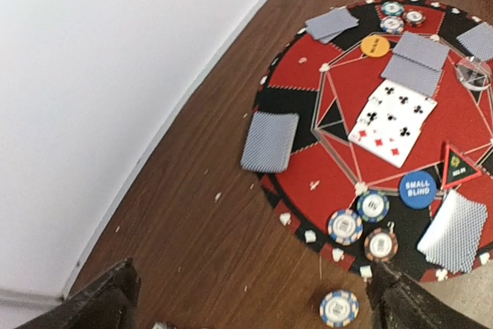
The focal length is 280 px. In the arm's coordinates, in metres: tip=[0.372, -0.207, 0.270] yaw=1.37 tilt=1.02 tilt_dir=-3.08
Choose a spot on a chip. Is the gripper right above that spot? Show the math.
Chip: pixel (339, 307)
Spot straight below the gripper: (336, 283)
Offset right in the picture ≈ 0.005 m
Offset up in the picture ≈ -0.029 m
Picture right, in the arm's axes = (cos(yaw), sin(yaw)) = (cos(1.37), sin(1.37)) = (0.199, 0.980)
Picture up, in the arm's axes = (-sin(yaw), cos(yaw)) = (-0.980, 0.199)
Move = offset right × picture right + offset up × picture up = 0.005 × (0.199, 0.980) + (-0.029) × (-0.980, 0.199) = (0.029, -0.001) m
New position = tip + move = (0.372, -0.207) + (0.029, -0.001) = (0.401, -0.208) m
Distance to move = √(0.029² + (-0.001)²) = 0.029 m
Lined up (within 0.02 m)? 0.029 ≥ 0.02, so no
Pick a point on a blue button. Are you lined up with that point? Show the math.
Blue button: pixel (417, 185)
Spot straight below the gripper: (336, 283)
Offset right in the picture ≈ 0.115 m
Offset up in the picture ≈ 0.104 m
Picture right, in the arm's axes = (cos(yaw), sin(yaw)) = (cos(1.37), sin(1.37)) = (0.199, 0.980)
Picture up, in the arm's axes = (-sin(yaw), cos(yaw)) = (-0.980, 0.199)
Move = offset right × picture right + offset up × picture up = 0.115 × (0.199, 0.980) + 0.104 × (-0.980, 0.199) = (-0.079, 0.133) m
New position = tip + move = (0.372, -0.207) + (-0.079, 0.133) = (0.293, -0.074) m
Distance to move = √((-0.079)² + 0.133²) = 0.155 m
Lined up (within 0.02 m)? 0.155 ≥ 0.02, so no
